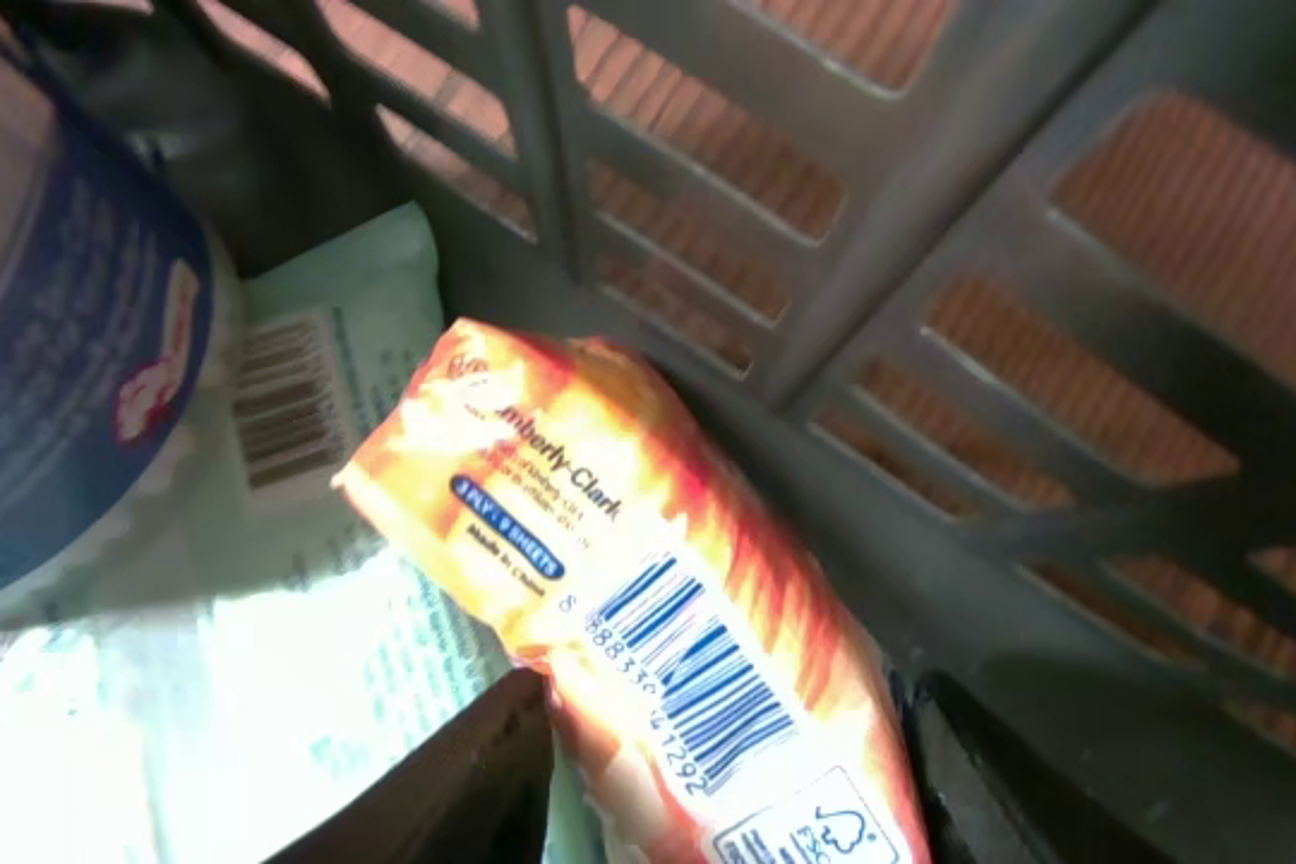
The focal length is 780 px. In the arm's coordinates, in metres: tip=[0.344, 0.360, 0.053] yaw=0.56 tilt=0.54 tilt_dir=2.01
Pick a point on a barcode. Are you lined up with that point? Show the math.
Barcode: pixel (723, 709)
Spot straight below the gripper: (713, 708)
Offset right in the picture ≈ 0.000 m
Offset up in the picture ≈ 0.005 m
Picture right, in the arm's axes = (cos(yaw), sin(yaw)) = (cos(0.56), sin(0.56)) = (0.847, 0.531)
Picture up, in the arm's axes = (-sin(yaw), cos(yaw)) = (-0.531, 0.847)
Move = offset right × picture right + offset up × picture up = 0.000 × (0.847, 0.531) + 0.005 × (-0.531, 0.847) = (-0.003, 0.004) m
Goal = tip + move = (0.344, 0.360) + (-0.003, 0.004) = (0.341, 0.364) m
Length of the move = √((-0.003)² + 0.004²) = 0.005 m
Lined up (within 0.02 m)? 0.005 < 0.02, so yes
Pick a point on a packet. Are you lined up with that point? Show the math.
Packet: pixel (541, 478)
Spot straight below the gripper: (713, 708)
Offset right in the picture ≈ -0.019 m
Offset up in the picture ≈ 0.027 m
Picture right, in the arm's axes = (cos(yaw), sin(yaw)) = (cos(0.56), sin(0.56)) = (0.847, 0.531)
Picture up, in the arm's axes = (-sin(yaw), cos(yaw)) = (-0.531, 0.847)
Move = offset right × picture right + offset up × picture up = -0.019 × (0.847, 0.531) + 0.027 × (-0.531, 0.847) = (-0.030, 0.013) m
Goal = tip + move = (0.344, 0.360) + (-0.030, 0.013) = (0.314, 0.373) m
Length of the move = √((-0.030)² + 0.013²) = 0.033 m
Lined up (within 0.02 m)? 0.033 ≥ 0.02, so no
